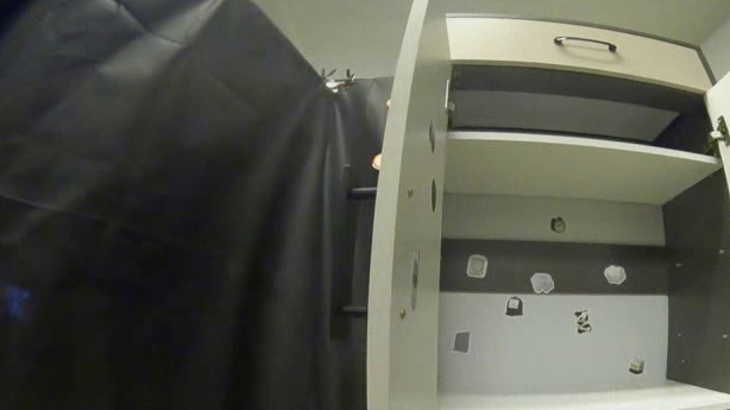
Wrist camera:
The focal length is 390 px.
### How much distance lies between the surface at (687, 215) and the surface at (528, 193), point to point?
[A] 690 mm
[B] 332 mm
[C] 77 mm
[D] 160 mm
[B] 332 mm

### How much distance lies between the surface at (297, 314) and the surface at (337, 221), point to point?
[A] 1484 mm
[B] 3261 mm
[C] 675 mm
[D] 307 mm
[D] 307 mm

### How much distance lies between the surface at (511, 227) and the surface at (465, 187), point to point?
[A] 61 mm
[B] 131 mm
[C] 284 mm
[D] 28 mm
[B] 131 mm

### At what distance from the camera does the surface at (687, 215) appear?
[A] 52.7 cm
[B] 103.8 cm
[A] 52.7 cm

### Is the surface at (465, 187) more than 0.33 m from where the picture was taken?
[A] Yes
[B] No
[A] Yes

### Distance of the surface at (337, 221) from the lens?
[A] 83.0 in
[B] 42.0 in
[B] 42.0 in

